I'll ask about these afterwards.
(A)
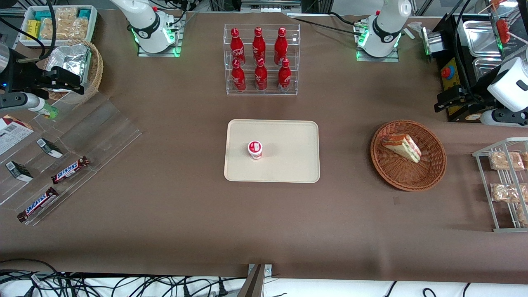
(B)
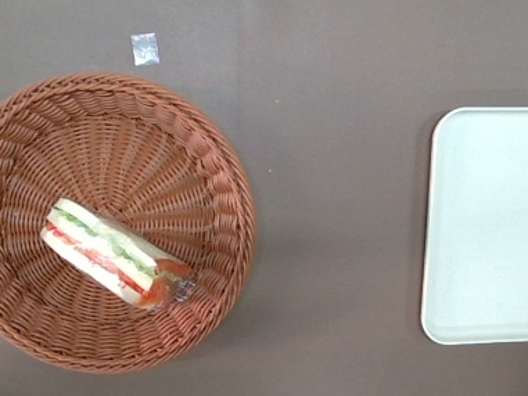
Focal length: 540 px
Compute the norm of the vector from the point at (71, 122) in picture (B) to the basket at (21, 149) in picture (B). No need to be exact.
A straight line from the point at (71, 122) in picture (B) to the basket at (21, 149) in picture (B) would be 0.06 m long.
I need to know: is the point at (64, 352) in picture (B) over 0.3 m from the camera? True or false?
true
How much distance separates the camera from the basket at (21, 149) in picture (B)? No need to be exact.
The depth of the basket at (21, 149) in picture (B) is 0.52 m.
